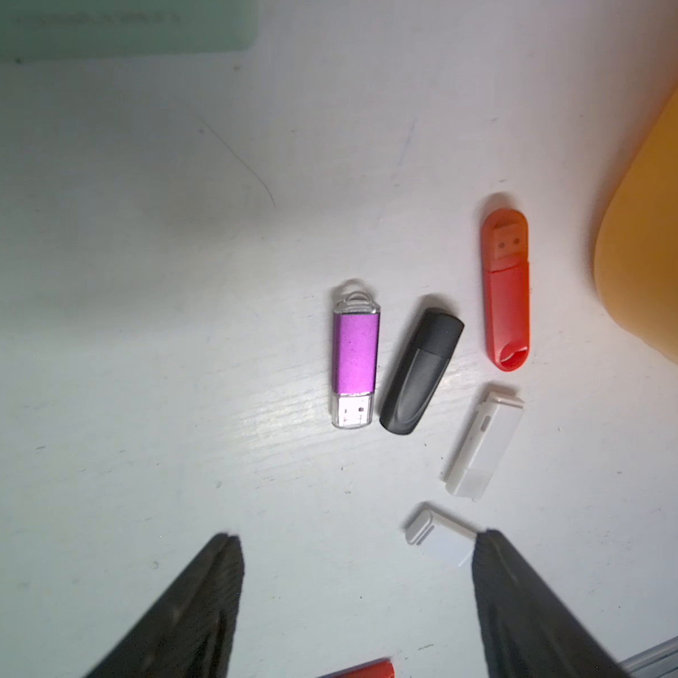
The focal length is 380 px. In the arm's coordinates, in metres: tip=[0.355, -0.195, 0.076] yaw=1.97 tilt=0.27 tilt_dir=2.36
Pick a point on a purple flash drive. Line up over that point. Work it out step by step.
Purple flash drive: pixel (355, 352)
Spot straight below the gripper: (322, 406)
Offset right in the image ≈ 0.012 m
Offset up in the image ≈ 0.025 m
Image right, in the arm's axes = (cos(yaw), sin(yaw)) = (cos(1.97), sin(1.97)) = (-0.389, 0.921)
Image up, in the arm's axes = (-sin(yaw), cos(yaw)) = (-0.921, -0.389)
Move = offset right × image right + offset up × image up = 0.012 × (-0.389, 0.921) + 0.025 × (-0.921, -0.389) = (-0.028, 0.001) m
Target = tip + move = (0.355, -0.195) + (-0.028, 0.001) = (0.327, -0.194) m
Length of the move = √((-0.028)² + 0.001²) = 0.028 m
Lined up already (within 0.02 m)? 0.028 ≥ 0.02, so no
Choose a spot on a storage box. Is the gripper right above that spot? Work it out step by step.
Storage box: pixel (677, 235)
Spot straight below the gripper: (322, 406)
Offset right in the image ≈ 0.111 m
Offset up in the image ≈ 0.066 m
Image right, in the arm's axes = (cos(yaw), sin(yaw)) = (cos(1.97), sin(1.97)) = (-0.389, 0.921)
Image up, in the arm's axes = (-sin(yaw), cos(yaw)) = (-0.921, -0.389)
Move = offset right × image right + offset up × image up = 0.111 × (-0.389, 0.921) + 0.066 × (-0.921, -0.389) = (-0.104, 0.077) m
Target = tip + move = (0.355, -0.195) + (-0.104, 0.077) = (0.251, -0.118) m
Length of the move = √((-0.104)² + 0.077²) = 0.129 m
Lined up (within 0.02 m)? 0.129 ≥ 0.02, so no
